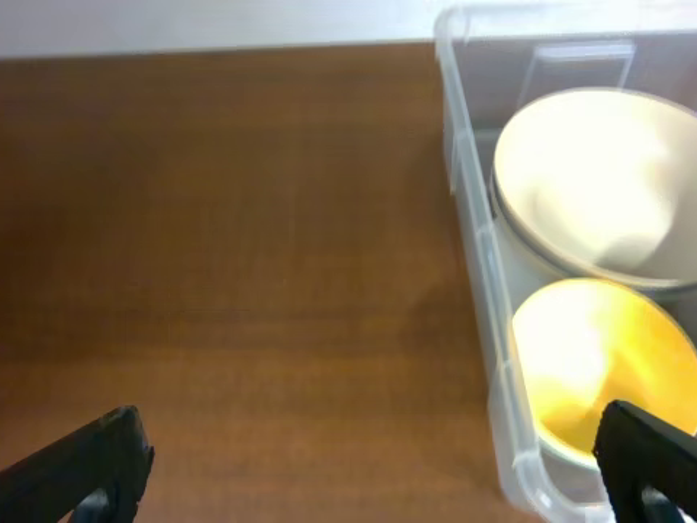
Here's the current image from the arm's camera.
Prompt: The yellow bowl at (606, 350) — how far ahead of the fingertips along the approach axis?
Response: 20.9 cm

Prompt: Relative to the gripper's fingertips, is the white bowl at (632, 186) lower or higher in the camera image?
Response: Higher

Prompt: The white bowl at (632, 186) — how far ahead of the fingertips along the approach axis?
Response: 34.4 cm

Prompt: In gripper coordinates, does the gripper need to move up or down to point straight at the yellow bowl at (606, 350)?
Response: Down

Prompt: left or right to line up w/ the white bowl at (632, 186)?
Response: Right

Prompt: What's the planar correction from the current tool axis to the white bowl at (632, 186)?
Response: 23.1 cm to the right, then 5.3 cm down

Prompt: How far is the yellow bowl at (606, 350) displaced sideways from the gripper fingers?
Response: 16.7 cm to the right

